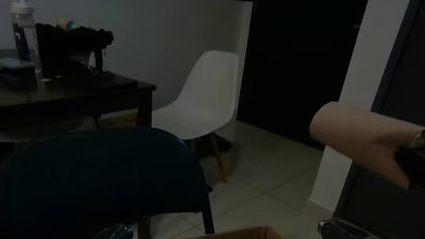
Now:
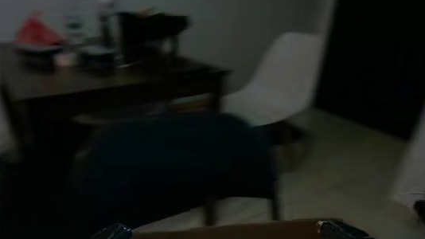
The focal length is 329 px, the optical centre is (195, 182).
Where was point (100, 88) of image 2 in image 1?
[18, 104]
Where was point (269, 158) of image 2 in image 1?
[201, 172]
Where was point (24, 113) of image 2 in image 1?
out of view
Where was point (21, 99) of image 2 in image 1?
out of view
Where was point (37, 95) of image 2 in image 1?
out of view
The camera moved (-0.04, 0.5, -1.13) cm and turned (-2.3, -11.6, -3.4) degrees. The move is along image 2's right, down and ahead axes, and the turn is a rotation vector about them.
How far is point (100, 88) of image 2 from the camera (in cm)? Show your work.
Same point in image 1: (18, 104)
Lens distortion: small
Corrected for the turn = (18, 104) rotated by (2.3, 11.6, 3.4) degrees = (100, 89)
Shift in y = 89 - 88 = 1 px, too small to triangulate
Depth ≈ 91.3 cm
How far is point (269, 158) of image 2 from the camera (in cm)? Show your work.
Same point in image 1: (201, 172)
Lens distortion: small
Corrected for the turn = (201, 172) rotated by (2.3, 11.6, 3.4) degrees = (270, 161)
Shift in y = 161 - 158 = 3 px, too small to triangulate
Depth ≈ 70.7 cm
